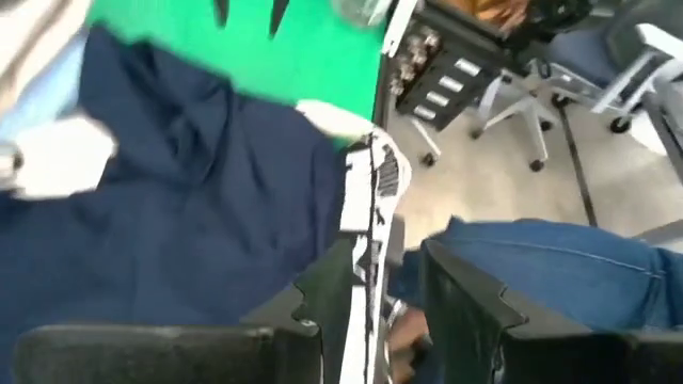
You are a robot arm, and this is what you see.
Q1. Judging from the image, how far is the surface at column 565, row 56 from the surface at column 200, row 72?
A) 158 cm
B) 96 cm
A1. A

Q2. Which object, the surface at column 58, row 317 or the surface at column 200, row 72, has more distance to the camera?
A) the surface at column 200, row 72
B) the surface at column 58, row 317
A2. A

Q3. How far is the surface at column 539, row 21 from where the picture was taken?
A) 27 cm
B) 56 cm
C) 115 cm
A3. B

Q4. Measure how far the surface at column 190, row 98 and the surface at column 539, row 21 are from each other.
A) 117 cm
B) 55 cm
C) 248 cm
D) 26 cm
A4. B

Q5. How far off is the surface at column 377, row 260 from whoever took this picture?
A) 28 cm
B) 10 cm
C) 48 cm
D) 17 cm
A5. A

Q6. how far away is the surface at column 190, row 98 from the camera in this shot
A) 16 cm
B) 63 cm
C) 32 cm
D) 8 cm
A6. C

Q7. How far does the surface at column 58, row 317 sit from the surface at column 377, row 260?
A) 33 cm
B) 48 cm
C) 22 cm
D) 15 cm
A7. C

